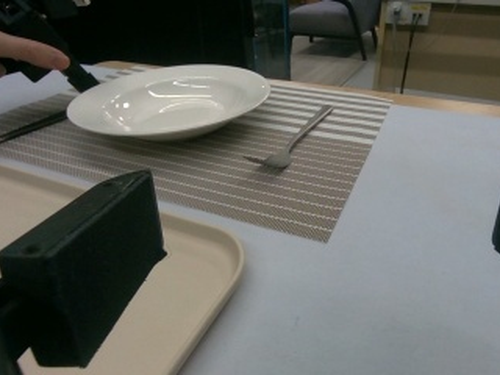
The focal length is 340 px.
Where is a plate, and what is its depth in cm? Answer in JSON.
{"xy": [166, 97], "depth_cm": 43.3}
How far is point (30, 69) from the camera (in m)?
0.371
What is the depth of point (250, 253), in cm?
22.7
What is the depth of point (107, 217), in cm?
6.4
